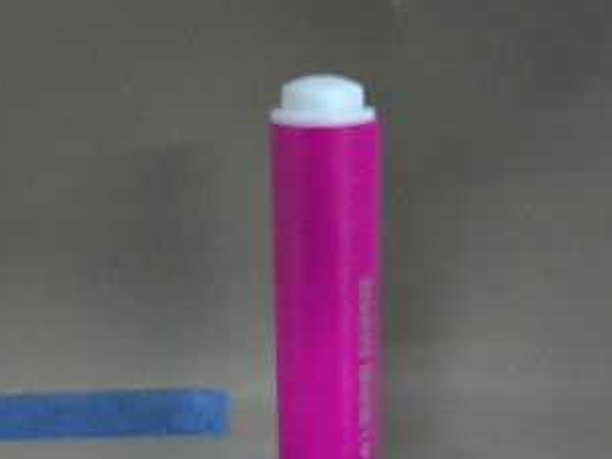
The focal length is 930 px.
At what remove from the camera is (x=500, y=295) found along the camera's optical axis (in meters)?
0.172

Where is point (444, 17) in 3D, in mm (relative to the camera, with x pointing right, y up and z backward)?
(24, 37, -161)

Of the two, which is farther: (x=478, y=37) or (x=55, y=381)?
(x=55, y=381)

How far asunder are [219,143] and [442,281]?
1.89 inches

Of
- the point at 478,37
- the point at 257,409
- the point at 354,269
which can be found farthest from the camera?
the point at 257,409

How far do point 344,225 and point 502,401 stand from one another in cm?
6.0

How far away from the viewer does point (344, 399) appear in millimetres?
144

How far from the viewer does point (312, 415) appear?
0.474ft

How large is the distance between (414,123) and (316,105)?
0.035 metres

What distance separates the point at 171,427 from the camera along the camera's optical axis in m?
0.184

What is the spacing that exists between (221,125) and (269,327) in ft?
0.130

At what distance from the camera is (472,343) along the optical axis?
175mm

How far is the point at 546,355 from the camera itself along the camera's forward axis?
0.572 feet

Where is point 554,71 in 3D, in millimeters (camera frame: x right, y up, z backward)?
(43, 27, -162)

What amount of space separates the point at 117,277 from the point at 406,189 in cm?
5.7

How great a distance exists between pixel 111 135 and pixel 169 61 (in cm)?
1.8

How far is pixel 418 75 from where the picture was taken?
164 millimetres

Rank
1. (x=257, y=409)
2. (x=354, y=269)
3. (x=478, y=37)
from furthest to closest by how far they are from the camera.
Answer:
(x=257, y=409) > (x=478, y=37) > (x=354, y=269)

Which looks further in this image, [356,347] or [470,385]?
[470,385]

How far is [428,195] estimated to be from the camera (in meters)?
0.169

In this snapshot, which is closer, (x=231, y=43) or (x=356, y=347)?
(x=356, y=347)

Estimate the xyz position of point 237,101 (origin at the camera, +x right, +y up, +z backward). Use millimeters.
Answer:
(-12, 23, -167)

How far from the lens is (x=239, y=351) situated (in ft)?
0.588
